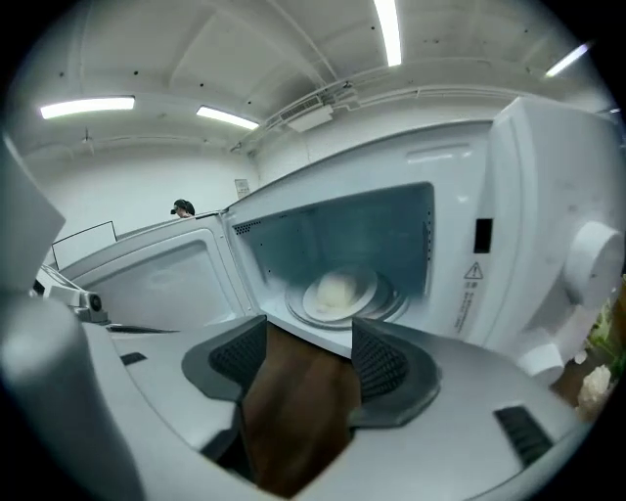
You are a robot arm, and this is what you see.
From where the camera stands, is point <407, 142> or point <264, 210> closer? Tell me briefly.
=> Point <407, 142> is nearer the lens.
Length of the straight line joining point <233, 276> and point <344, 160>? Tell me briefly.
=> The distance is about 26.1 centimetres.
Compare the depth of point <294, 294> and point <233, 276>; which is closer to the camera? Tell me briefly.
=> Point <233, 276> is closer to the camera.
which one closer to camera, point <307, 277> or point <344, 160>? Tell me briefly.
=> Point <344, 160> is the nearer one.
